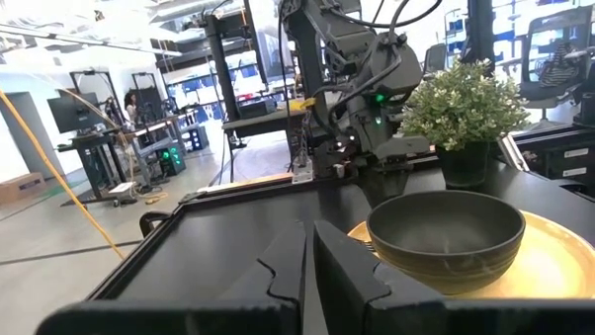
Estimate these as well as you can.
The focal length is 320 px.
What's the lateral misalignment of the tray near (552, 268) relative to the jaws? Write numbers in words.
right: eleven inches
How far away along the pointing direction is the tray from the gripper fingertips? Write numbers in words.
seven inches
Up or down from the gripper's aim in the wrist cam: how far to the tray? Write numbers in words.
down: six inches
